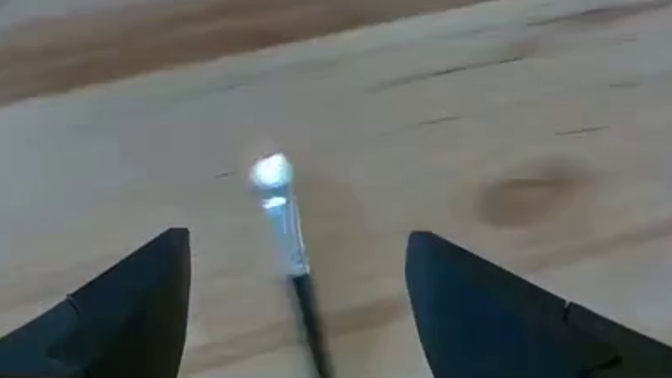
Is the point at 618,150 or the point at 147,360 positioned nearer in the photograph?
the point at 147,360

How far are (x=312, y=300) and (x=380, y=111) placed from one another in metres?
0.066

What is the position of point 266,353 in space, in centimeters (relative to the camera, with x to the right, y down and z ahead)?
(-2.4, 5.5, 18.7)

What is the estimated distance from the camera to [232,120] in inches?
5.78

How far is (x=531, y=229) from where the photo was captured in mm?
198

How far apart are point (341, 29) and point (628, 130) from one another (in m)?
0.105

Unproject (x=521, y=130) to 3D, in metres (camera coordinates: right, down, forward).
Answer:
(0.056, -0.018, 0.178)

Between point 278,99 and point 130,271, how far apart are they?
0.261ft

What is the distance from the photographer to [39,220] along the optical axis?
14.2cm

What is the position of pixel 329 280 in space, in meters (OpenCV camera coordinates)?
(-0.003, 0.029, 0.181)

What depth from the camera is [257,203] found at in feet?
0.526

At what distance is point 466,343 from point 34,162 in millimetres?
113

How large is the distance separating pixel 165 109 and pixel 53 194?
39 mm

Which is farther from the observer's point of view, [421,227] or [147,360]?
[421,227]

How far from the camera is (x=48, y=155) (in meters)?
0.135

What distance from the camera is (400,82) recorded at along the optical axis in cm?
15.8

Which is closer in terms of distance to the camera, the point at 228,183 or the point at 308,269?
the point at 228,183

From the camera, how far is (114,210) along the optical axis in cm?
14.7

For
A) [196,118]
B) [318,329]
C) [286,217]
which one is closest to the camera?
[196,118]

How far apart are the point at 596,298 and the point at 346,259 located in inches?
4.12

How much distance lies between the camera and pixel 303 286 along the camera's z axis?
0.586 ft

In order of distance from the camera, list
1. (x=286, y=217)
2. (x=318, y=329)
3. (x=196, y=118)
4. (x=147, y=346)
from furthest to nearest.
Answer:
(x=318, y=329) → (x=286, y=217) → (x=196, y=118) → (x=147, y=346)

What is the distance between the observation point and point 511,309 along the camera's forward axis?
0.078 meters
